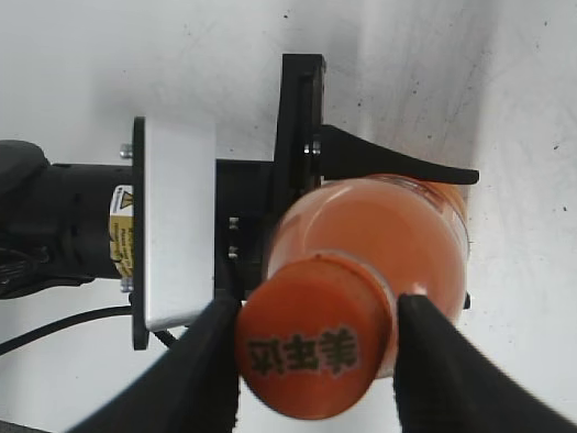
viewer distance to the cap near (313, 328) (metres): 0.102
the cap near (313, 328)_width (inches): 1.1
